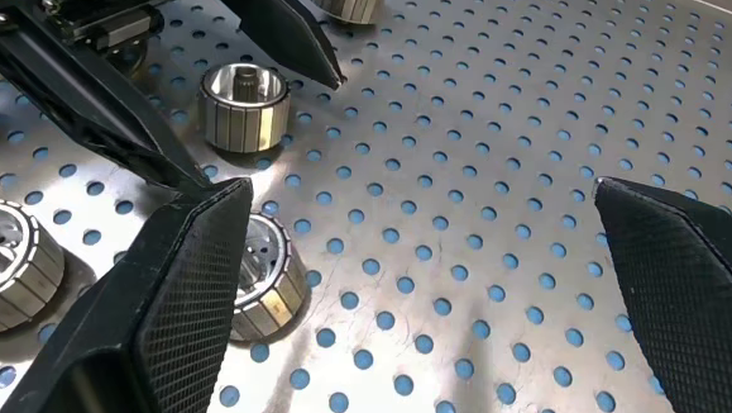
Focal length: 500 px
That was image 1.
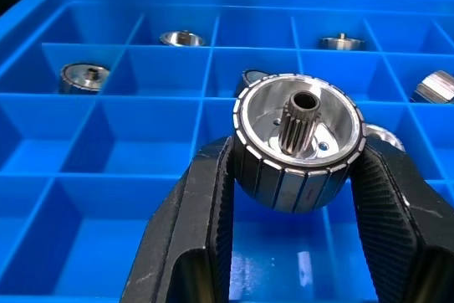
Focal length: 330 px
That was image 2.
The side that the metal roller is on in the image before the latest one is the left.
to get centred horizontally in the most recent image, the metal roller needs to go left.
